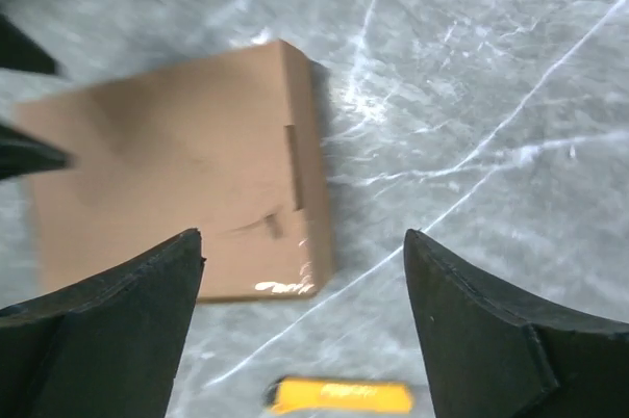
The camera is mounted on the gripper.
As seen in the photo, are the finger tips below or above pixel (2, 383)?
Above.

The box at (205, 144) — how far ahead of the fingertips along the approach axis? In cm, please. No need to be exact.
~14 cm.

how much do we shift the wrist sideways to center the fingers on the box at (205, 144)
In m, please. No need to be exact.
Left: 0.08 m.

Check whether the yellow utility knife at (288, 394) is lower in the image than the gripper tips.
Yes.

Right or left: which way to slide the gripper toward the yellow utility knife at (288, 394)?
Left.

